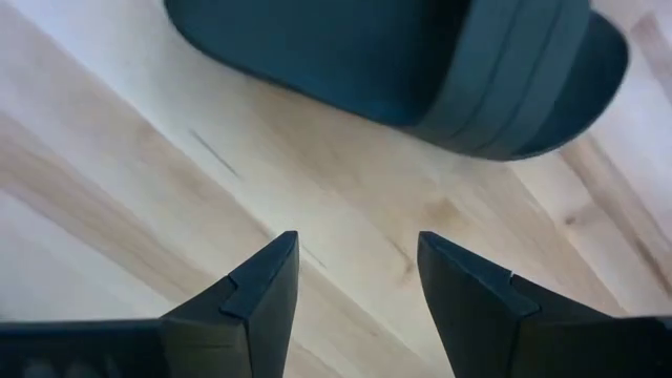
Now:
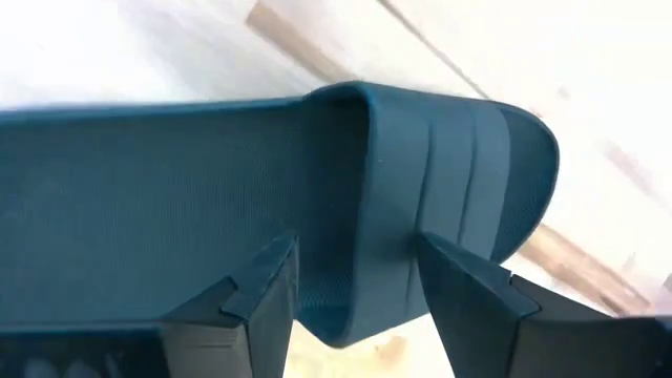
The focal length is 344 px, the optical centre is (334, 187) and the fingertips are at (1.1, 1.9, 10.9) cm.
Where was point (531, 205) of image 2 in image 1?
[592, 93]
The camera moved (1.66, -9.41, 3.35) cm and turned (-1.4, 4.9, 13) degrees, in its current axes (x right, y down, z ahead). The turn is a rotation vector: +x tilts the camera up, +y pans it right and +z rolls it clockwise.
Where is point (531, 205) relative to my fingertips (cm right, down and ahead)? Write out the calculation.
In image 1: (592, 93)
Lens distortion: small
Without the rotation = (592, 93) rotated by (1.4, -4.9, -13) degrees = (524, 39)
Shift in y = 39 - 205 = -166 px
Pixels from centre = 39 - 187 = -148 px
Depth = (focal length * move down - pixels from centre * move ahead) / shift = (344 * (-9.41) - (-148) * 3.35) / (-166) = (-3237.04 - (-495.8)) / (-166) = -2741.24 / (-166) = 16.5 cm
Right of the camera: about 9.6 cm
Down from the camera: about 0.9 cm
Offset = (right, down, depth) - fingertips = (9.6, 0.9, 16.5) - (1.1, 1.9, 10.9) = (8.5, -1.0, 5.6) cm
Between the fingers? no
